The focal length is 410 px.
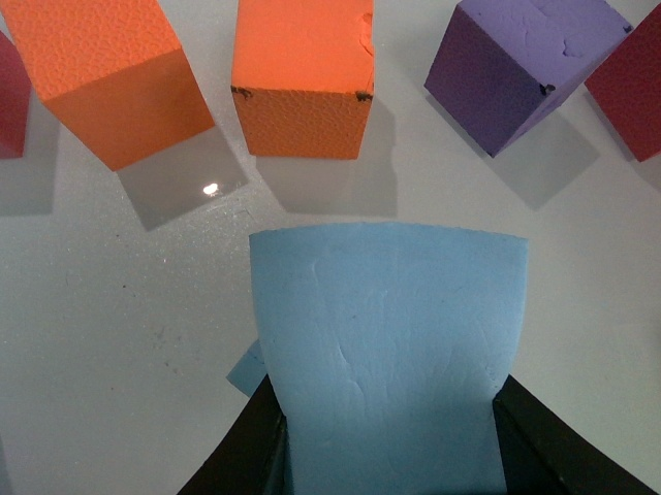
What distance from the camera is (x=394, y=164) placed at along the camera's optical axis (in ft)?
0.763

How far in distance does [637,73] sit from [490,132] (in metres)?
0.084

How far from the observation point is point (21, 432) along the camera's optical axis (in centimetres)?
18.8

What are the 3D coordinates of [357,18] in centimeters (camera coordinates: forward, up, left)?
(17.9, 10.3, -1.2)

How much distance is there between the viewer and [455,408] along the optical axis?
0.076 meters

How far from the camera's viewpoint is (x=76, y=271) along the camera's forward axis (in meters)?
0.209

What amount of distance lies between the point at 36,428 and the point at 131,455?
46 millimetres

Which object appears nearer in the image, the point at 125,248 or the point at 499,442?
the point at 499,442

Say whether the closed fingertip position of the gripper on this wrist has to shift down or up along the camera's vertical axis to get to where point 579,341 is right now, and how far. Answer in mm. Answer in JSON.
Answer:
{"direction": "down", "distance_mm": 25}

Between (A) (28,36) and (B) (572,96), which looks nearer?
(A) (28,36)

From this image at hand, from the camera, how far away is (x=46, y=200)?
0.217m

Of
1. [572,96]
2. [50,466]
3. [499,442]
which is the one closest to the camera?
[499,442]

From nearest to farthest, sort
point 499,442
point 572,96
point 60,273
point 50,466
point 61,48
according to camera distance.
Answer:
point 499,442, point 61,48, point 50,466, point 60,273, point 572,96

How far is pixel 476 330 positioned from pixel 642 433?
0.194 meters

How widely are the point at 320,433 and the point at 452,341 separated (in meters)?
0.030

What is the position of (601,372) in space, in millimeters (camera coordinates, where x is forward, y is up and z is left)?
(210, -62, -140)

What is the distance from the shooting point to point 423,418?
2.97 inches

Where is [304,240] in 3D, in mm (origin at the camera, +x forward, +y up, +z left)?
(77, 2, 5)

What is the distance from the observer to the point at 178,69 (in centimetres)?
17.7

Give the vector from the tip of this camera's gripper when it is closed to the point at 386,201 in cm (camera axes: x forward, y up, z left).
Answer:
(12.5, 5.0, -2.2)

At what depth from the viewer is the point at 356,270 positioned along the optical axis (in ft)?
0.249

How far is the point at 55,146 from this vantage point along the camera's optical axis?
8.84 inches

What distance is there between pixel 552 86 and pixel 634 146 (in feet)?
0.341

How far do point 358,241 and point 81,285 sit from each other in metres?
0.186

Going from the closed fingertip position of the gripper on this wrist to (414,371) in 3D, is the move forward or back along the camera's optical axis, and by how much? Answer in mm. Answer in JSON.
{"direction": "back", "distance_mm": 26}

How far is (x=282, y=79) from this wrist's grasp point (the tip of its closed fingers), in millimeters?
117

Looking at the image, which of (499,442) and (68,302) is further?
(68,302)
